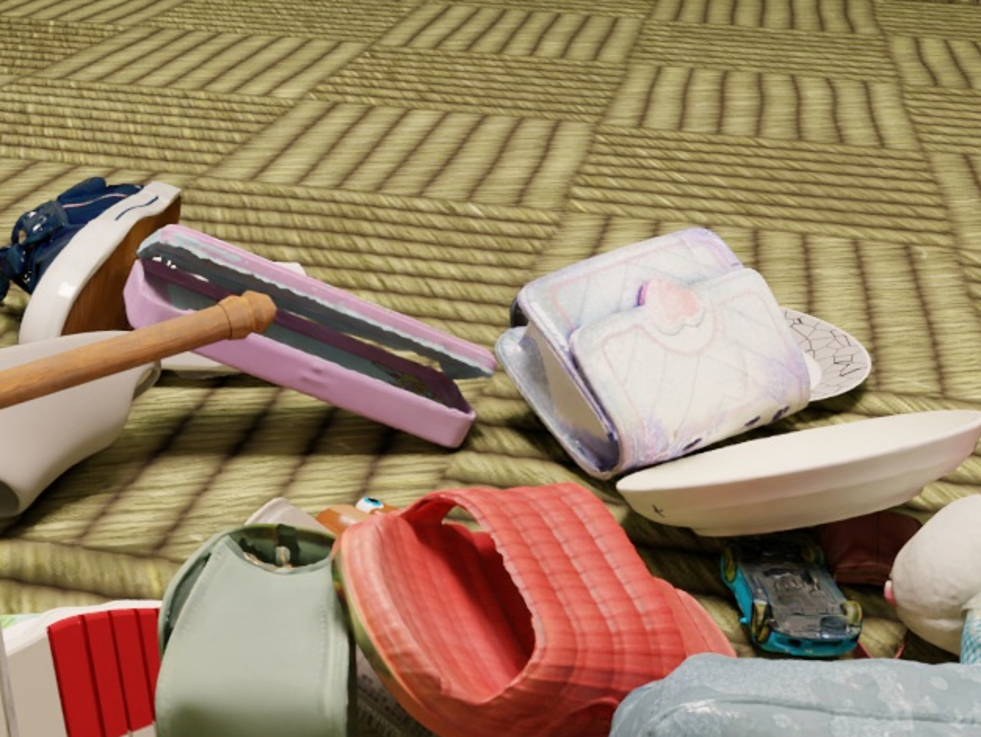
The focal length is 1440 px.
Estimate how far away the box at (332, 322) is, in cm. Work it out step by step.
Edge pixels: (131, 268), (471, 407)
Real span ≈ 21.2 cm
Span in the image = √((471 - 131)² + (407 - 268)²) = 367 px
Distance = focal length × real span / span in the image = 1440 × 21.2 / 367 = 83.2 cm
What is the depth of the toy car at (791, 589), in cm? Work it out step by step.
Edge pixels: (737, 606), (860, 606)
Real span ≈ 5.8 cm
Span in the image = 860 - 737 = 123 px
Distance = focal length × real span / span in the image = 1440 × 5.8 / 123 = 67.9 cm
